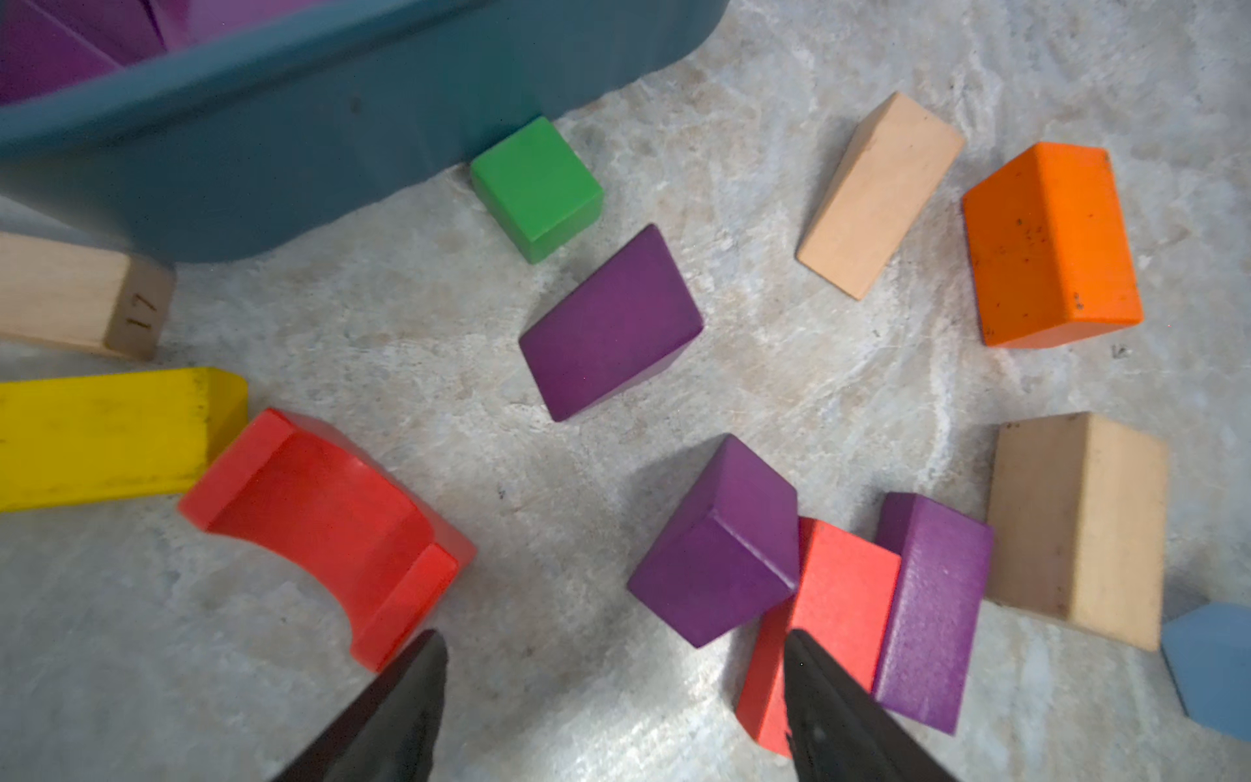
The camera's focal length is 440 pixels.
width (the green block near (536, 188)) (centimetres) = 3.1
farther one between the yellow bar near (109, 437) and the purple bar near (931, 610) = purple bar
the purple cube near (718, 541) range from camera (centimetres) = 11.3
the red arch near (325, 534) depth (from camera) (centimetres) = 11.1
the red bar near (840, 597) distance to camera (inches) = 5.0
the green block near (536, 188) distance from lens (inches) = 5.2
